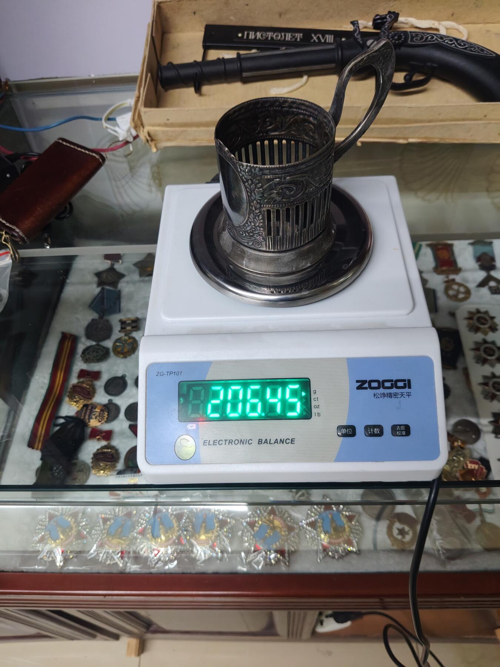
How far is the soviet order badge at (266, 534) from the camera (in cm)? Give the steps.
Edge pixels: (261, 506), (261, 570)
Physical size ≈ 6.9 cm
Size in pixels = 570 - 506 = 64 px
Focal length ≈ 500 px
Distance from the camera = focal length × physical size / size in pixels = 500 × 6.9 / 64 = 53.9 cm
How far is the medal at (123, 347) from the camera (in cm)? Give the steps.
Edge pixels: (112, 346), (138, 346)
Physical size ≈ 3.9 cm
Size in pixels = 138 - 112 = 26 px
Distance from the camera = focal length × physical size / size in pixels = 500 × 3.9 / 26 = 75.0 cm
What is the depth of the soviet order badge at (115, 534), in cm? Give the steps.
Edge pixels: (121, 507), (108, 565)
Physical size ≈ 6.8 cm
Size in pixels = √((121 - 108)² + (565 - 507)²) = 59 px
Distance from the camera = focal length × physical size / size in pixels = 500 × 6.8 / 59 = 57.6 cm
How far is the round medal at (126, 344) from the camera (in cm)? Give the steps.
Edge pixels: (112, 345), (138, 345)
Physical size ≈ 3.9 cm
Size in pixels = 138 - 112 = 26 px
Distance from the camera = focal length × physical size / size in pixels = 500 × 3.9 / 26 = 75.0 cm
